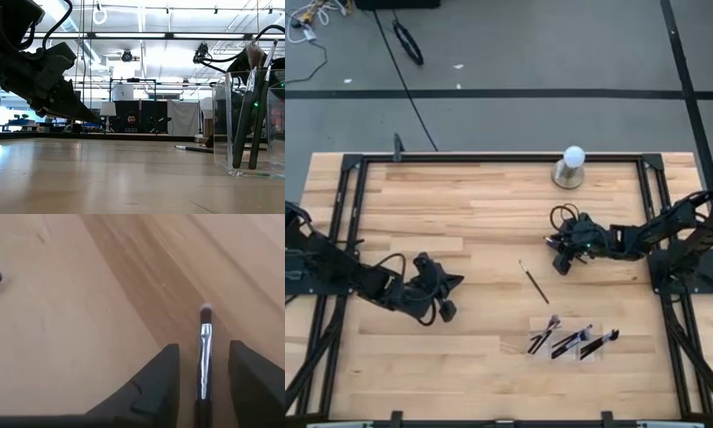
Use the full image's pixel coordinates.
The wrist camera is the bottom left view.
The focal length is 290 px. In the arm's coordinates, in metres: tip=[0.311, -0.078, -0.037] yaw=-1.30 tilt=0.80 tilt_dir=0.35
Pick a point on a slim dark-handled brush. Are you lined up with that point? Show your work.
Slim dark-handled brush: at (204, 338)
Spot straight below the gripper: (207, 356)
Gap right in the image ≈ -0.001 m
Gap up in the image ≈ -0.001 m
Image right, in the arm's axes = (cos(yaw), sin(yaw)) = (cos(-1.30), sin(-1.30)) = (0.267, -0.964)
Image up, in the arm's axes = (-sin(yaw), cos(yaw)) = (0.964, 0.267)
Move = gap right × image right + gap up × image up = -0.001 × (0.267, -0.964) + (-0.001) × (0.964, 0.267) = (-0.001, 0.001) m
New position = tip + move = (0.311, -0.078) + (-0.001, 0.001) = (0.310, -0.077) m
Distance to move = √((-0.001)² + 0.001²) = 0.001 m
Lined up (within 0.02 m)? 0.001 < 0.02, so yes
